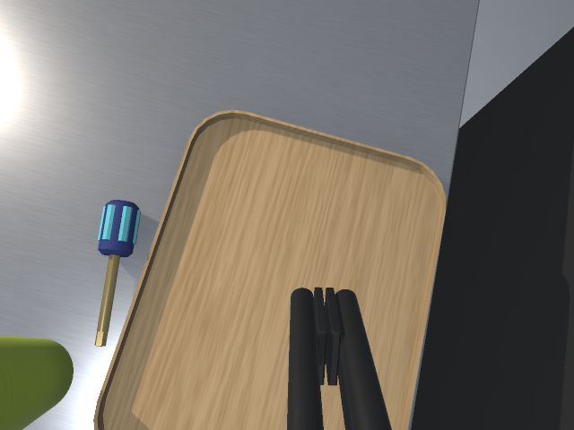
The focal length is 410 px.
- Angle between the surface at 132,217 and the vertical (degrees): 24°
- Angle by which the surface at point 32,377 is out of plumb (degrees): 6°
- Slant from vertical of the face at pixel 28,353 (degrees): 6°
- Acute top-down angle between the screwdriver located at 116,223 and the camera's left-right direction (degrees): 86°
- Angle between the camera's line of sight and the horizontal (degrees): 76°
